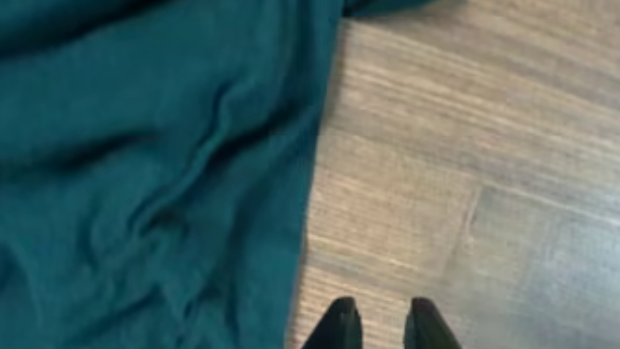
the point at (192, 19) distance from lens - 16.8cm
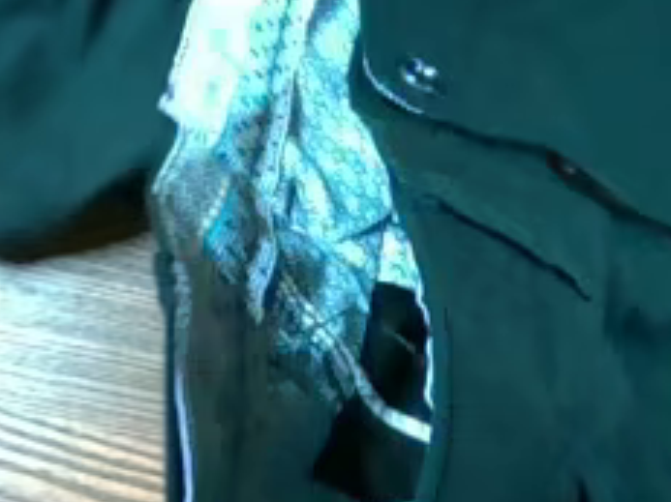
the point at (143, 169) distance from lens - 30.4cm
